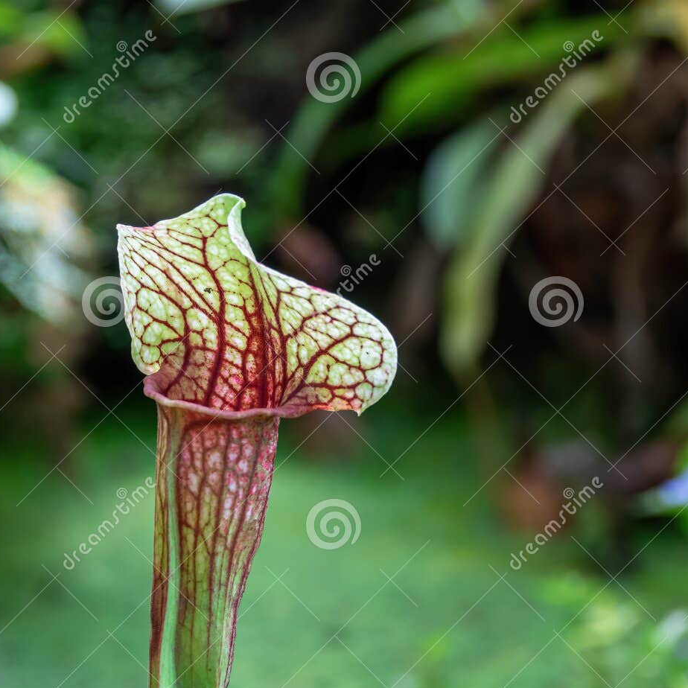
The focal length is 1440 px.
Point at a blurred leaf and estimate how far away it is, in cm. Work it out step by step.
Pixel: (506, 217)
Edges: (442, 355), (578, 71)
Size in the image = sqrt((578 - 442)**2 + (355 - 71)**2) = 315 px
Physical size ~ 18.0 cm
Depth = focal length * physical size / size in the image = 1440 * 18.0 / 315 = 82.3 cm
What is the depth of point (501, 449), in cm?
91.0
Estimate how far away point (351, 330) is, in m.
0.37
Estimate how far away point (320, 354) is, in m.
0.37
